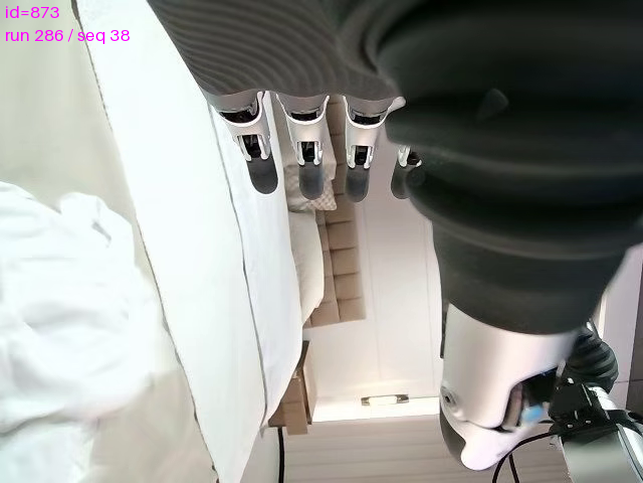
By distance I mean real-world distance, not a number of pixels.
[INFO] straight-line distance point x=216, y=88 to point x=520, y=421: 120 mm
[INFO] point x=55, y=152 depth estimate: 400 mm
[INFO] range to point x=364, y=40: 59 mm
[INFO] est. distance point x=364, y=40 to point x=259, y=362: 1057 mm
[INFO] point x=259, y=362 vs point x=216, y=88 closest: point x=216, y=88
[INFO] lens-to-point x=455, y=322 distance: 73 mm
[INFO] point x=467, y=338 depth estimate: 71 mm
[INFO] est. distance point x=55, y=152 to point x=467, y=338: 524 mm
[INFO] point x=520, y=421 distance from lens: 75 mm
